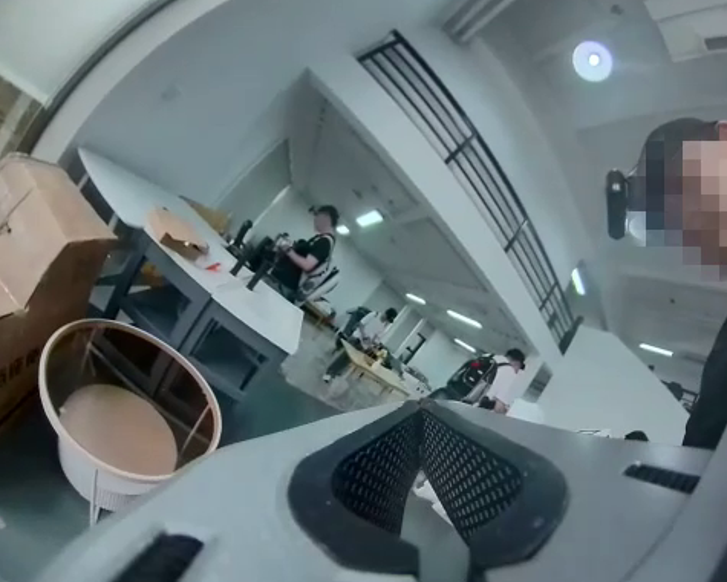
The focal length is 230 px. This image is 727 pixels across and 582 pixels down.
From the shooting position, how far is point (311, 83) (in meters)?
1.936

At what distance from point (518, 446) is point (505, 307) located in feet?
11.393

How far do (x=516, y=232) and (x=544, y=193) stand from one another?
98.9 centimetres

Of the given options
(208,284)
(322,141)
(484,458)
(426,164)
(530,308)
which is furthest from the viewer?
(322,141)

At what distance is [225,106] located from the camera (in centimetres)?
143.3

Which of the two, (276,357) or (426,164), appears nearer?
(276,357)

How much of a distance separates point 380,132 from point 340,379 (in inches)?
134.90

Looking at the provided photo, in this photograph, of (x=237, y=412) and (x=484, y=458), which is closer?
(x=484, y=458)

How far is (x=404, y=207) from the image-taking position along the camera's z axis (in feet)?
11.091

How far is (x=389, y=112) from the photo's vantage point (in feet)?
6.492

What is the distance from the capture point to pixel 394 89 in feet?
6.991

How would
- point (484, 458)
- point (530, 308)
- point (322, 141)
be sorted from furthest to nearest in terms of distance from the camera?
point (322, 141) > point (530, 308) > point (484, 458)

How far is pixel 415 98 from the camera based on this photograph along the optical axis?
2198 millimetres

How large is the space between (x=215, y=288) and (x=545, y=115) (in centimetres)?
462.9

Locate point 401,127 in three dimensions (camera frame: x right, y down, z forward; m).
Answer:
(0.330, -1.666, 2.037)

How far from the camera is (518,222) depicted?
9.364 ft

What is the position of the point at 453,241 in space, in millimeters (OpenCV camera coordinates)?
(1068, -604, 2579)

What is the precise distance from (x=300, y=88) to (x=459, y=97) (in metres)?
1.970

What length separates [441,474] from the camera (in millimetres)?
78

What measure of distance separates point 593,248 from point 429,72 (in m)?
4.480

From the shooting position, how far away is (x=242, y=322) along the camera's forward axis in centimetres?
92.2

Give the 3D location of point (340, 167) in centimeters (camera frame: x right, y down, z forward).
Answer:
(-45.1, -211.4, 374.9)

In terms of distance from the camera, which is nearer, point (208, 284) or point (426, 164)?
point (208, 284)
